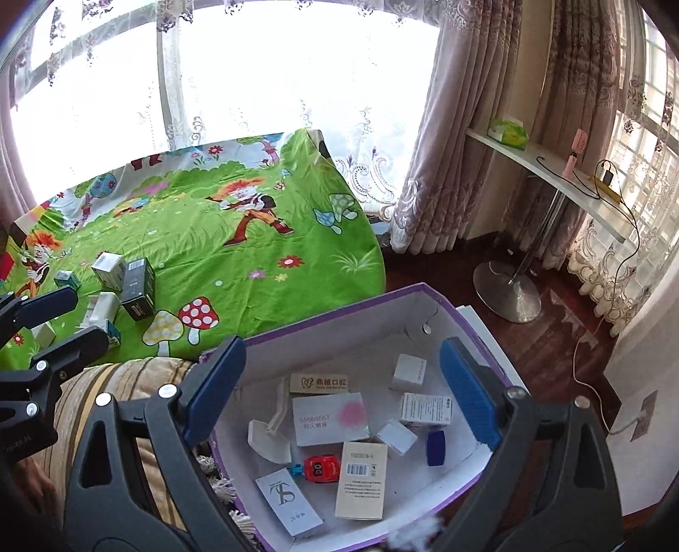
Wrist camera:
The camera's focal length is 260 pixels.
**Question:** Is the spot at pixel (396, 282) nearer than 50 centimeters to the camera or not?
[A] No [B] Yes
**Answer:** A

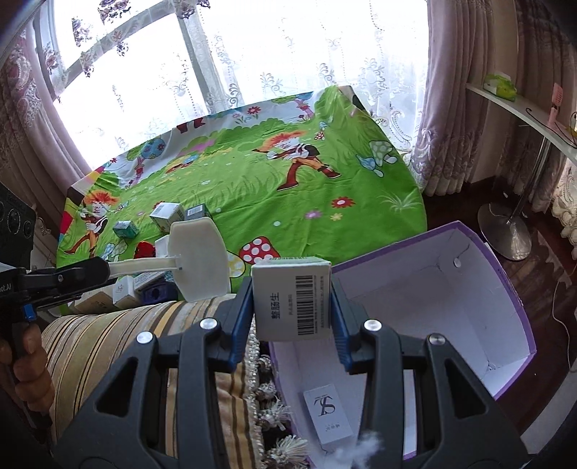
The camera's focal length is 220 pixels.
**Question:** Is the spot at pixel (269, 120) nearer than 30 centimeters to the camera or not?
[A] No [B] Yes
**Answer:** A

